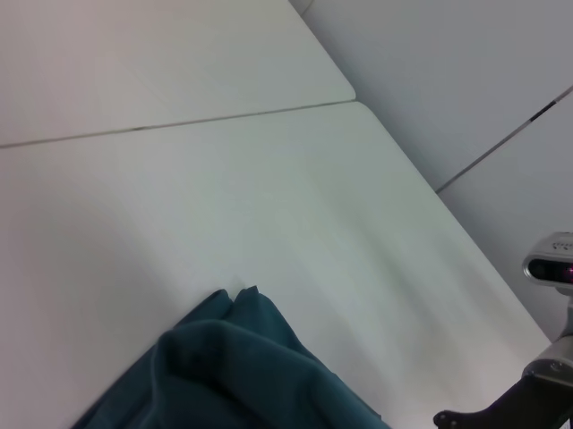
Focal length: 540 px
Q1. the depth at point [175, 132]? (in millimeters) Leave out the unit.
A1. 561

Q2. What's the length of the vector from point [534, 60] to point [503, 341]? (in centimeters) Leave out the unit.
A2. 38.1

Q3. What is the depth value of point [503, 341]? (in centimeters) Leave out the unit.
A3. 72.8

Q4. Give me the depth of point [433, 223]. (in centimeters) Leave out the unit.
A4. 79.7

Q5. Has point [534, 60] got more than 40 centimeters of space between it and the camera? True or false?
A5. true

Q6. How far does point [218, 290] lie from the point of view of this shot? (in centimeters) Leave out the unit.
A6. 47.4

